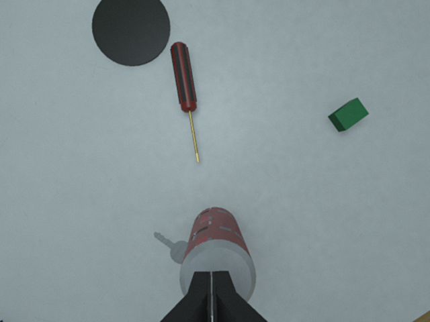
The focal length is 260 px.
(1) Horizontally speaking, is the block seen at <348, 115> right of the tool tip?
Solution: Yes.
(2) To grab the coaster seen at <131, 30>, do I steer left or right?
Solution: Left.
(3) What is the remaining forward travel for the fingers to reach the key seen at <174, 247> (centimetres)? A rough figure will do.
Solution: 16 cm.
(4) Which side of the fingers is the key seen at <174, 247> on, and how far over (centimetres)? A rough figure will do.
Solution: 4 cm left.
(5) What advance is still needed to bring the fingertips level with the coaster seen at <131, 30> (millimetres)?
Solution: 161 mm.
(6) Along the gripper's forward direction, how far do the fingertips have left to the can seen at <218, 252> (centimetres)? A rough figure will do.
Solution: 3 cm.
